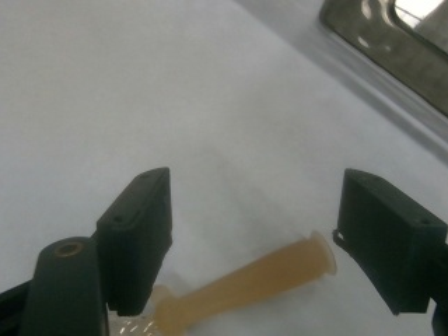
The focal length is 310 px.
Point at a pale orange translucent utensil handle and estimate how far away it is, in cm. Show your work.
Pixel: (294, 263)
Endpoints: (237, 271), (249, 303)
Size in pixels = √((249 − 237)² + (303 − 271)²) = 34 px
Real size ≈ 1.6 cm
Distance from the camera = focal length × real size ÷ size in pixels = 310 × 1.6 ÷ 34 = 14.6 cm
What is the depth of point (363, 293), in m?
0.14
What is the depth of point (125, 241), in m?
0.07
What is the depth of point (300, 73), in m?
0.18
